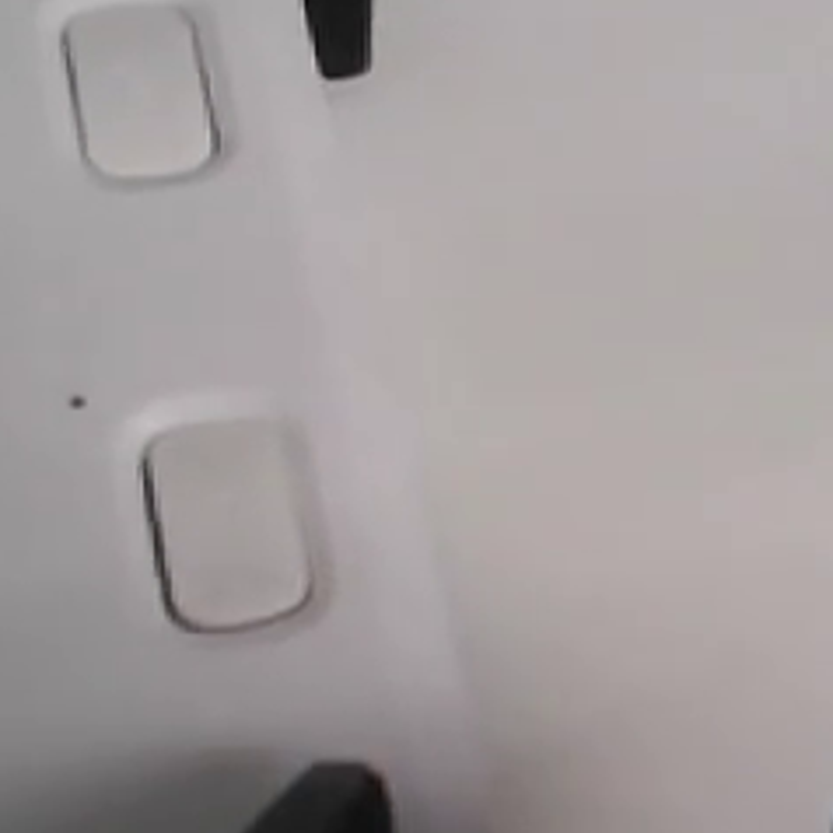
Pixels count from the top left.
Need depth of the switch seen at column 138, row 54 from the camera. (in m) 0.16 m, roughly.
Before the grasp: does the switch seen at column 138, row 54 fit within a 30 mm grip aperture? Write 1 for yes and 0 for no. 1
